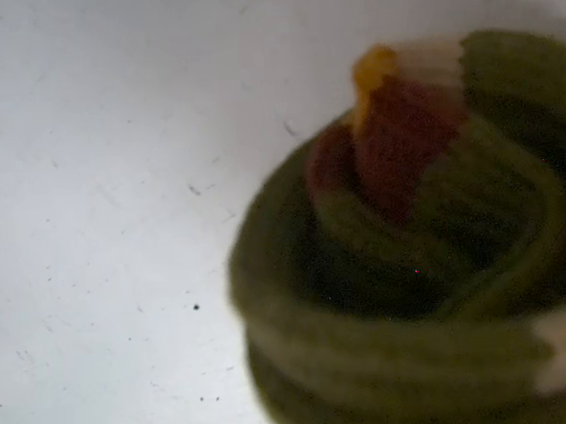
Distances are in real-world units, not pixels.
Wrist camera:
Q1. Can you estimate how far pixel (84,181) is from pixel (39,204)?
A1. Roughly 1.2 in.

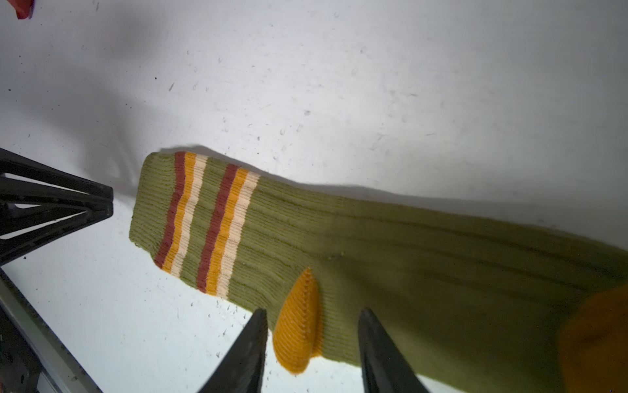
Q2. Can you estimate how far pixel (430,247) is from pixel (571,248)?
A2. Roughly 2.2 in.

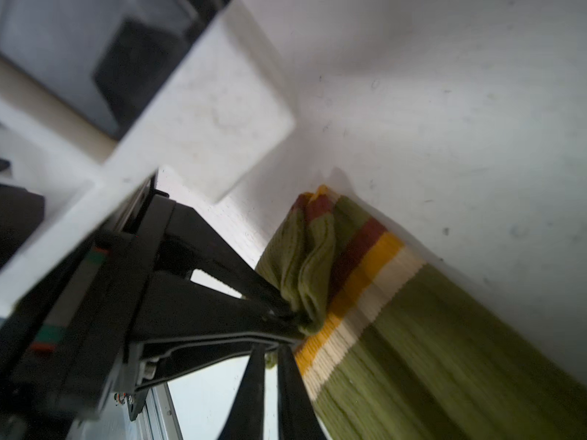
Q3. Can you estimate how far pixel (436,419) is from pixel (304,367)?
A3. Roughly 2.3 in.

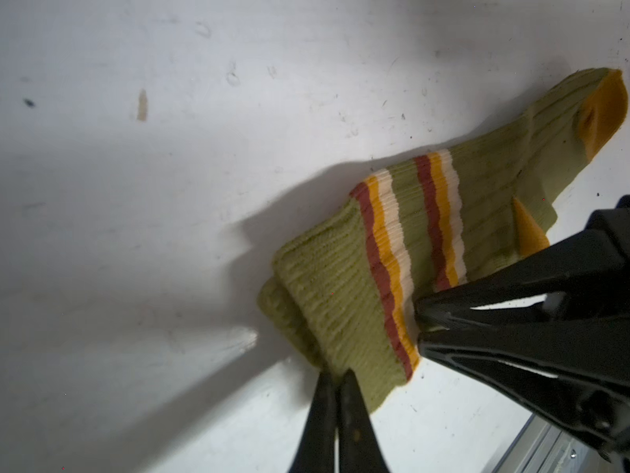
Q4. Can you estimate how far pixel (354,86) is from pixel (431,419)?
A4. Roughly 7.0 in.

